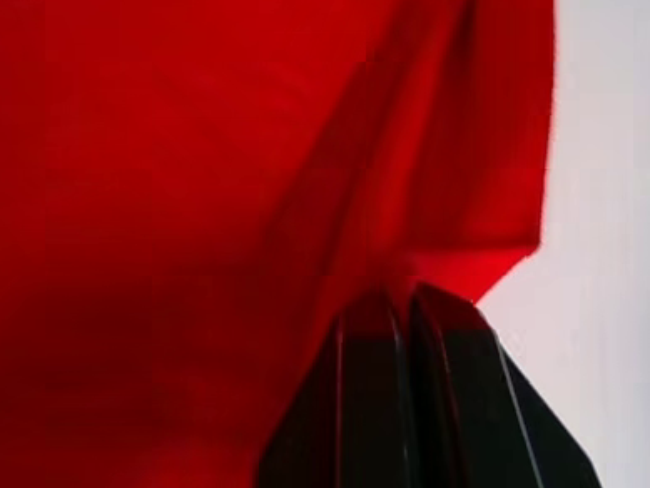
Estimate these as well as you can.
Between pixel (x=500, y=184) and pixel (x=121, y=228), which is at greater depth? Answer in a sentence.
Of pixel (x=500, y=184) and pixel (x=121, y=228), the one with the larger depth is pixel (x=500, y=184).
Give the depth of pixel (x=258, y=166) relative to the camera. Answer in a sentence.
The distance from the camera to pixel (x=258, y=166) is 11.8 centimeters.
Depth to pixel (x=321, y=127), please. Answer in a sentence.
The distance between the lens and pixel (x=321, y=127) is 13.0 centimeters.
